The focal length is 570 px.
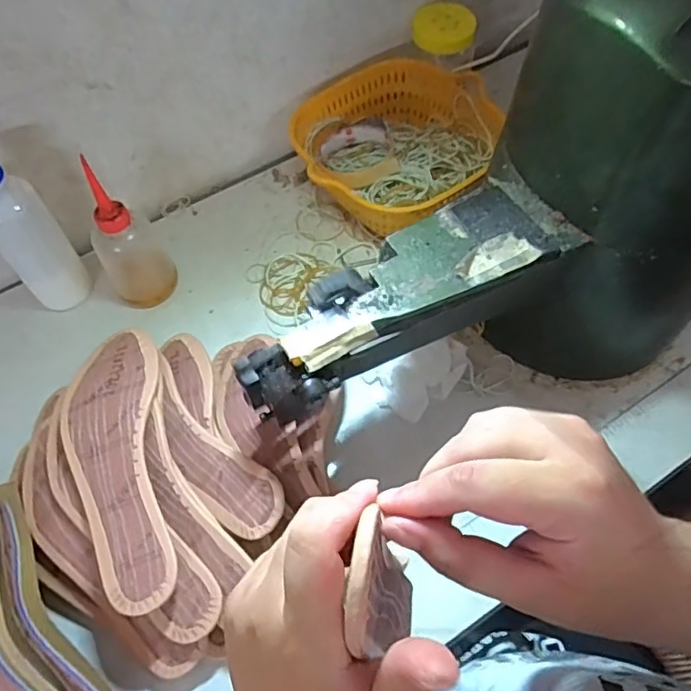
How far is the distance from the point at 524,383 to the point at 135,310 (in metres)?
0.402

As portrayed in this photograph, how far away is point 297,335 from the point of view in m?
0.370

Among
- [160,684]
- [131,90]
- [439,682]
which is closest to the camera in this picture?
[439,682]

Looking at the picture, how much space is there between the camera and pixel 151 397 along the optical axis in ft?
1.488

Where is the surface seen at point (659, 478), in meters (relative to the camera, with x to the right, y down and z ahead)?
(0.280, 0.118, 0.511)

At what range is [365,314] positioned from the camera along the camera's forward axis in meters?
0.374

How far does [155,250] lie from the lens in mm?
584

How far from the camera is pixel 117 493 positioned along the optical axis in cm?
42.7

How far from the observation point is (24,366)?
58.9 cm

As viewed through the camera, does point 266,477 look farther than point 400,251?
Yes

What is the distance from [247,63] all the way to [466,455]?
0.504m

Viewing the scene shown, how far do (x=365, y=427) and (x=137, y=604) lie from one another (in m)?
0.239

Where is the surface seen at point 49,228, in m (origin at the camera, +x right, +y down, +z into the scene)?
(-0.273, -0.108, 0.527)

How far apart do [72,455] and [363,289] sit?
0.846ft

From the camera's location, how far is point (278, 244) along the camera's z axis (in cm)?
63.1

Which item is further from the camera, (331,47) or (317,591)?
(331,47)

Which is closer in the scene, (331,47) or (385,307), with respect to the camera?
(385,307)

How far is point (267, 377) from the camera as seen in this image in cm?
37.9

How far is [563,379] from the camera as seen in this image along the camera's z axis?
55.6 centimetres

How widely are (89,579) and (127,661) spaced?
0.069 m

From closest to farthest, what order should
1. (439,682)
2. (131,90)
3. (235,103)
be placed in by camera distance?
(439,682)
(131,90)
(235,103)

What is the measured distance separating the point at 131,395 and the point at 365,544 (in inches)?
11.67

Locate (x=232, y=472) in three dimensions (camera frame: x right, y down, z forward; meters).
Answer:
(-0.089, 0.101, 0.452)
